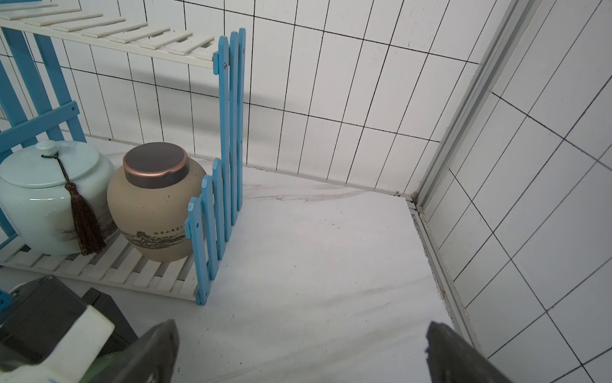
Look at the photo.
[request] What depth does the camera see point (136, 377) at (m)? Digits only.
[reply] 0.071
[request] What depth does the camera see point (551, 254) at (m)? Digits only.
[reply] 0.348
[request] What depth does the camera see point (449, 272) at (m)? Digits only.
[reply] 0.543
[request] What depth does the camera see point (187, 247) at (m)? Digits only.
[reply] 0.365
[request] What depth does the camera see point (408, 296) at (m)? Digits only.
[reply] 0.426
